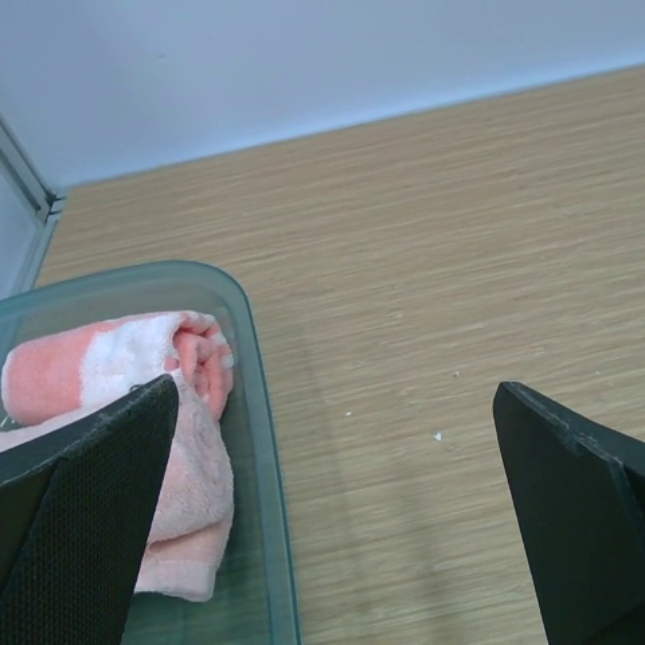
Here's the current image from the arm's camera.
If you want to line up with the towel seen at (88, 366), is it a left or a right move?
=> left
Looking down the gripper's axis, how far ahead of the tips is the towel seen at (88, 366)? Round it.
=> about 5 inches
